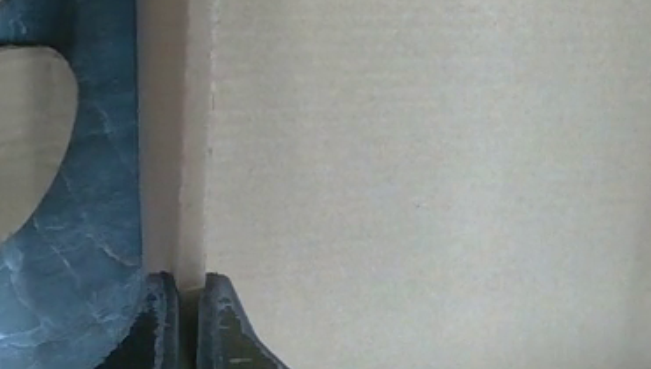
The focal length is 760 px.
Roughly how far is the surface at (46, 264) from the surface at (260, 204) in the actual scene?
roughly 2.3 inches

distance camera the surface at (504, 79)
Its depth is about 9.0 inches.

nearer the camera? the surface at (46, 264) or the surface at (485, 50)
The surface at (46, 264), it seems.

Camera distance of the surface at (469, 39)?
Its depth is about 8.7 inches.

If I'm looking through this camera, how far away is the surface at (260, 204)?
It's 8.1 inches away.

Checking: how far is the surface at (520, 13) from the surface at (423, 153)?
My estimate is 1.9 inches.

